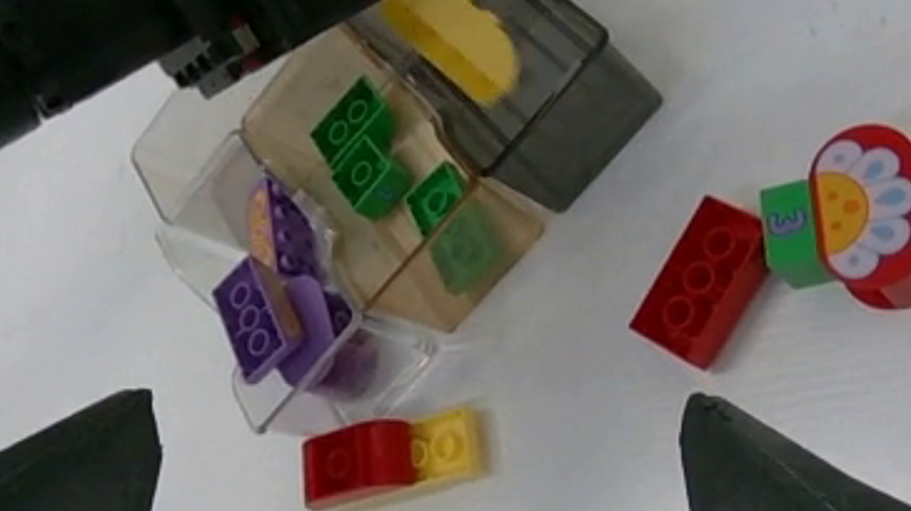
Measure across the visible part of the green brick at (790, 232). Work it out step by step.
Physical size ≈ 4.0 cm
Opposite edges: (780, 184), (802, 286)
Size in pixels = √((802 − 780)² + (286 − 184)²) = 104 px
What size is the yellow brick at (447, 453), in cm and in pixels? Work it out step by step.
Physical size ≈ 3.2 cm
Opposite edges: (442, 414), (451, 481)
Size in pixels = √((451 − 442)² + (481 − 414)²) = 68 px
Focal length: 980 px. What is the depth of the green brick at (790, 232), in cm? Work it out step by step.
Distance = focal length × physical size / size in pixels = 980 × 4.0 / 104 = 37.7 cm
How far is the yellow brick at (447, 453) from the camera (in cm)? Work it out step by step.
Distance = focal length × physical size / size in pixels = 980 × 3.2 / 68 = 46.1 cm
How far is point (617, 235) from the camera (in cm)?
44.7
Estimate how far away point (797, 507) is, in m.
0.099
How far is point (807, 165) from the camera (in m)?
0.402
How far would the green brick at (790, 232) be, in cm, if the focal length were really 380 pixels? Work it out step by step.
Distance = focal length × physical size / size in pixels = 380 × 4.0 / 104 = 14.6 cm
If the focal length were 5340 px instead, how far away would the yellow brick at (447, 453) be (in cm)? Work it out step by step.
Distance = focal length × physical size / size in pixels = 5340 × 3.2 / 68 = 251.3 cm
